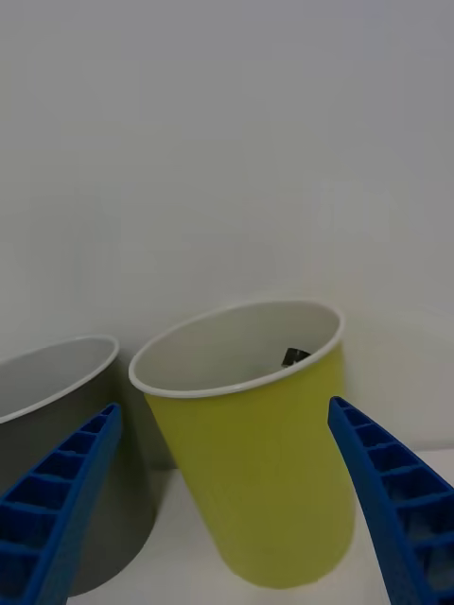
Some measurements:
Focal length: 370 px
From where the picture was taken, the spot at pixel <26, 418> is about 31.3 cm away.
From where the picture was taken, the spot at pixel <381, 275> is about 40.6 cm away.
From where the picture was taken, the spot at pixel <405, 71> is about 34.4 cm away.
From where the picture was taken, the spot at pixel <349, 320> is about 42.9 cm away.
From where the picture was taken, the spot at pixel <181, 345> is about 41.3 cm away.
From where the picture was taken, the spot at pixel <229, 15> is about 35.4 cm away.
